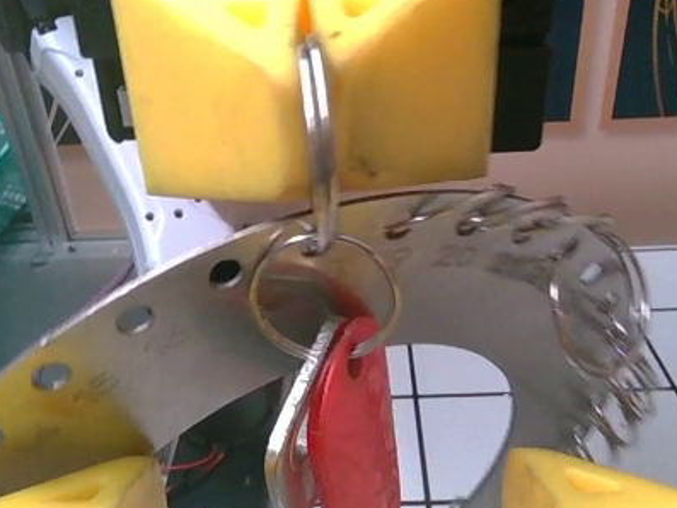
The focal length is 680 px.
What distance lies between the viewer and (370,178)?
0.076 m

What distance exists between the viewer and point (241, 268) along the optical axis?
0.276 ft

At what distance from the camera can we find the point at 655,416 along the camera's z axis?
0.505 meters

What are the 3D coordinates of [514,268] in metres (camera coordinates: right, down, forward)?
(0.027, 0.002, 0.103)

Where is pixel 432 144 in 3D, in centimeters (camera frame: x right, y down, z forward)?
(1.1, -1.3, 8.0)

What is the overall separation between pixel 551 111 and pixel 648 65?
102mm

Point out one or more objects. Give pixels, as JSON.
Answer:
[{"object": "keyring", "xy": [355, 464]}, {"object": "small split ring", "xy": [314, 115]}]

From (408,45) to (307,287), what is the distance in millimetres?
33

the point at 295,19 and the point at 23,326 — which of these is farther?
the point at 23,326

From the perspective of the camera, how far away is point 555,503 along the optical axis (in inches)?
2.95

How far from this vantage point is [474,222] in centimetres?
9.5

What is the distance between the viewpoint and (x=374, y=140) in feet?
0.242

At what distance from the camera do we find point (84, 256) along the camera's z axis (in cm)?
73.8

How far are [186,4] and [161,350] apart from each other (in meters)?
0.042

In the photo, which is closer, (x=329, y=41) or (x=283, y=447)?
(x=329, y=41)

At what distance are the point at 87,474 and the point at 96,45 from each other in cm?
9.3

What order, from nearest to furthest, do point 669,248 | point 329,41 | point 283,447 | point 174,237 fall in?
point 329,41 → point 283,447 → point 174,237 → point 669,248

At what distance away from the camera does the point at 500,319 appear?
10.9 centimetres
